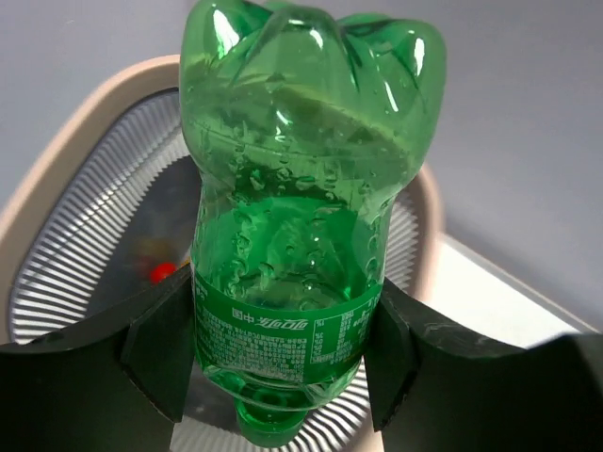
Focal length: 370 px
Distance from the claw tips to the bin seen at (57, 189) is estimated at 170 millimeters.
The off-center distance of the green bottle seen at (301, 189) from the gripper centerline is 7 millimeters to the right.
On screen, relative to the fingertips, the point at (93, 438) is lower.
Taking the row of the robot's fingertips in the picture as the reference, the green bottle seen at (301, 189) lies above it.
